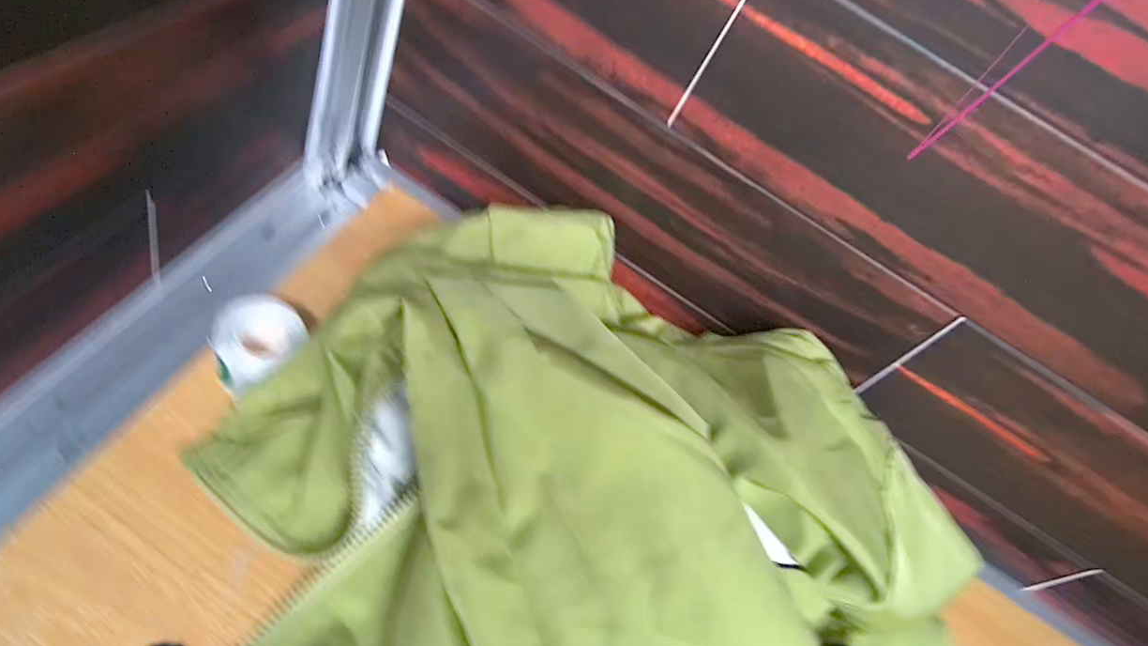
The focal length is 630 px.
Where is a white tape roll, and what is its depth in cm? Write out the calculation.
Location: (257, 330)
Edge pixels: (218, 365), (288, 305)
Apparent span = sqrt((288 - 218)^2 + (365 - 305)^2) = 92 px
Physical span: about 5.4 cm
Depth = focal length * physical span / apparent span = 630 * 5.4 / 92 = 37.0 cm
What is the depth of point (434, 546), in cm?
31.0
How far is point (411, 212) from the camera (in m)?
0.527
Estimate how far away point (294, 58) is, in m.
0.461
